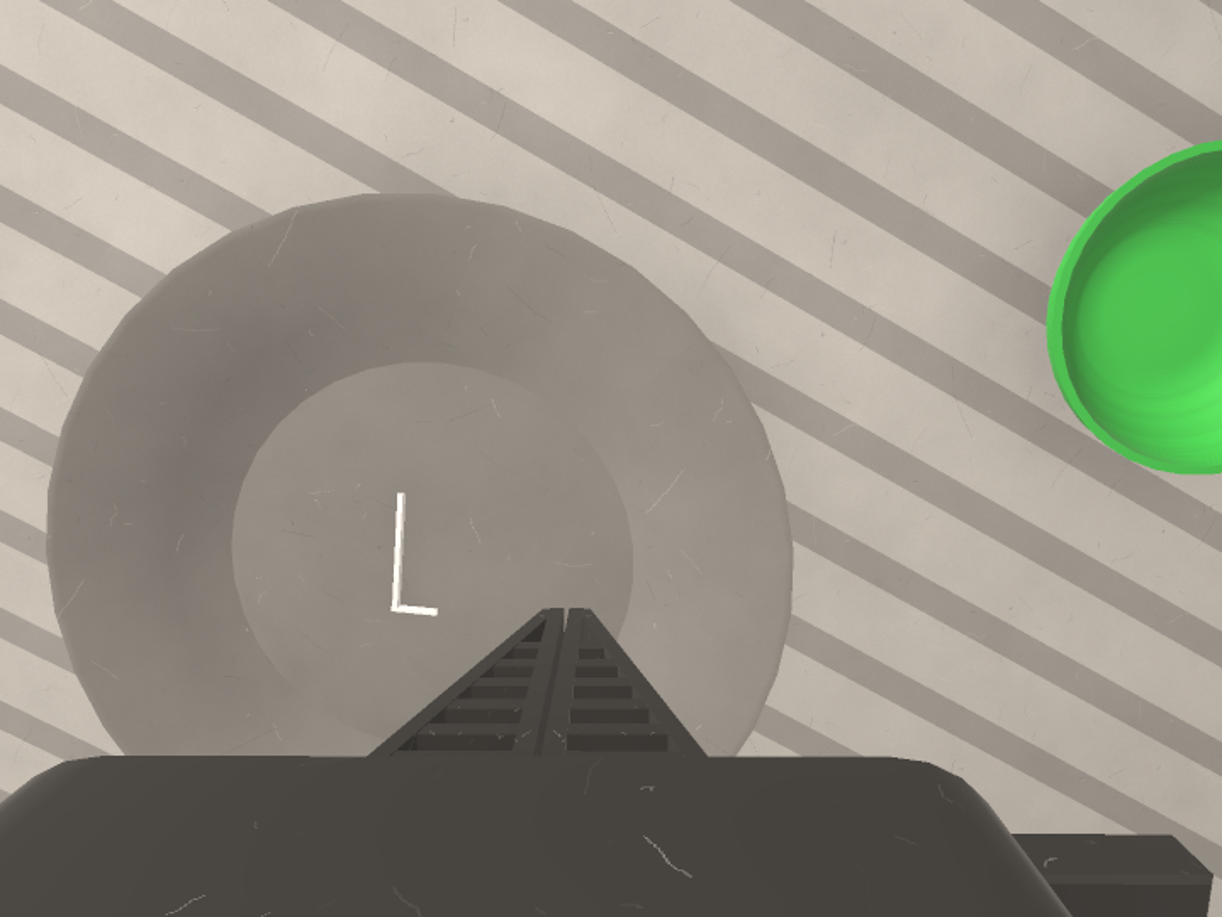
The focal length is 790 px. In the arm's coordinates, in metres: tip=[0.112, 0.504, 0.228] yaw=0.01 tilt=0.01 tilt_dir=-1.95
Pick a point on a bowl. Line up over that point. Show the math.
Bowl: pixel (1148, 316)
Where the gripper would land: (596, 457)
Gap right in the picture ≈ 0.198 m
Gap up in the picture ≈ 0.050 m
Picture right, in the arm's axes = (cos(yaw), sin(yaw)) = (cos(0.01), sin(0.01)) = (1.000, 0.010)
Picture up, in the arm's axes = (-sin(yaw), cos(yaw)) = (-0.010, 1.000)
Move = gap right × picture right + gap up × picture up = 0.198 × (1.000, 0.010) + 0.050 × (-0.010, 1.000) = (0.198, 0.052) m
New position = tip + move = (0.112, 0.504) + (0.198, 0.052) = (0.310, 0.556) m
Length of the move = √(0.198² + 0.052²) = 0.205 m
Lined up already (within 0.02 m)? 0.205 ≥ 0.02, so no
